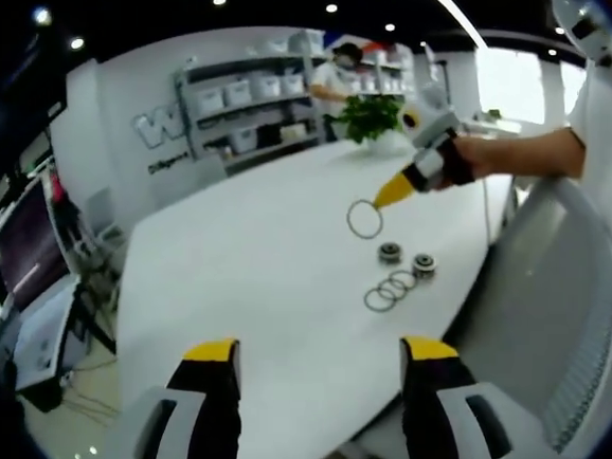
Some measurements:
From where the camera stands, is the spot at pixel (321, 415) or the spot at pixel (333, 77) closer? Answer: The spot at pixel (321, 415)
Depth reading at the spot at pixel (402, 84)? (in cm) Answer: 339.3 cm
What's the depth of the spot at pixel (396, 102) in this frame? (in cm) Answer: 86.2 cm
